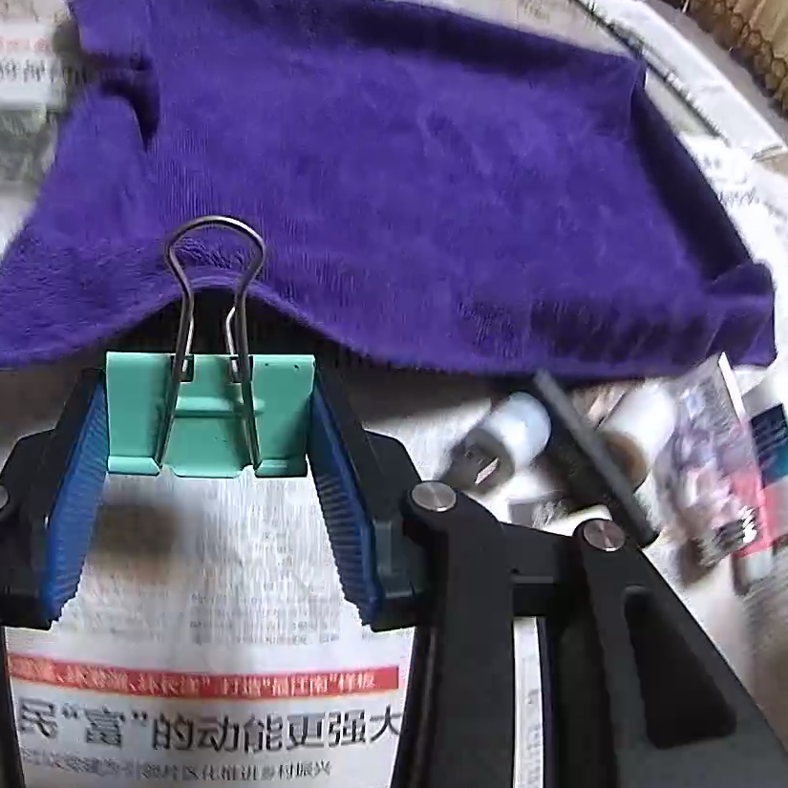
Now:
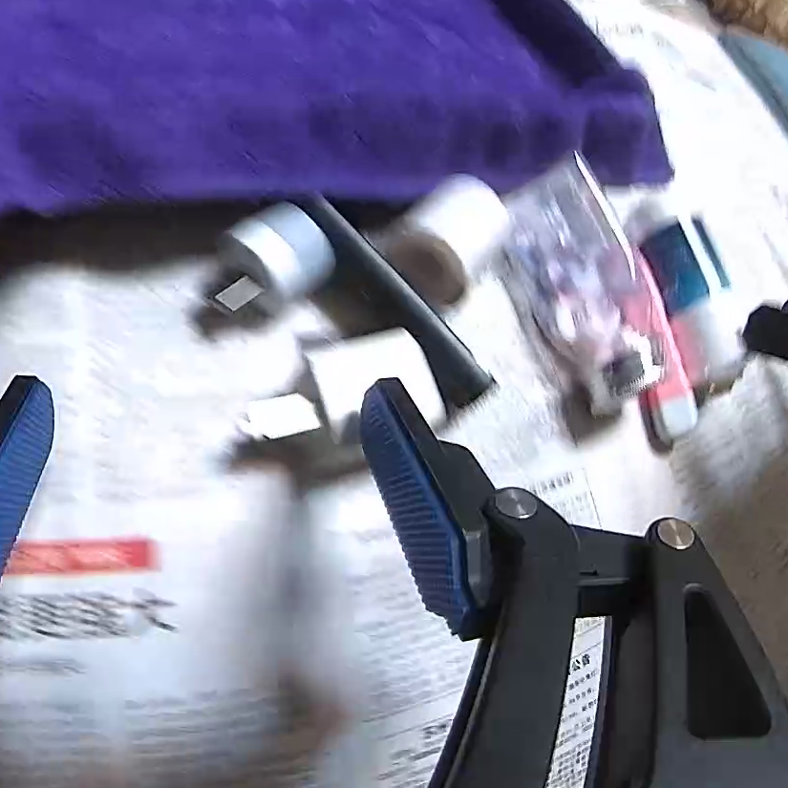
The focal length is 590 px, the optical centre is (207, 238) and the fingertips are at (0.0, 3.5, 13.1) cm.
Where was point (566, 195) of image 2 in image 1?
[706, 385]
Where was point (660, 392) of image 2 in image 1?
[749, 547]
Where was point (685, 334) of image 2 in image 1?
[773, 501]
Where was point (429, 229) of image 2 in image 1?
[629, 434]
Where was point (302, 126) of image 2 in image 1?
[526, 316]
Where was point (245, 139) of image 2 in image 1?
[484, 321]
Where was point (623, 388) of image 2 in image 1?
[726, 548]
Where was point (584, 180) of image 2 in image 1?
[721, 374]
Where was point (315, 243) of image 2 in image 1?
[540, 424]
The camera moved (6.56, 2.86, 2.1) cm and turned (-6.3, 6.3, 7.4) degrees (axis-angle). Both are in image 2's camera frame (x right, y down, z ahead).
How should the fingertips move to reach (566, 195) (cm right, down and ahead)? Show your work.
Same point in image 1: (706, 385)
Lens distortion: too large to triangulate
Estimated depth ≈ 16.0 cm
Right of the camera ≈ 11.3 cm
Down from the camera ≈ -1.4 cm
From the fingertips = (right, down, depth) - fingertips = (11.3, -1.4, 16.0) - (0.0, 3.5, 13.1) = (11.3, -4.9, 2.9) cm
Between the fingers? no
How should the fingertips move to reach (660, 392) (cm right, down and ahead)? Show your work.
Same point in image 1: (749, 547)
Lens distortion: too large to triangulate
Estimated depth ≈ 14.9 cm
Right of the camera ≈ 15.2 cm
Down from the camera ≈ 5.1 cm
From the fingertips = (right, down, depth) - fingertips = (15.2, 5.1, 14.9) - (0.0, 3.5, 13.1) = (15.2, 1.6, 1.8) cm
Between the fingers? no
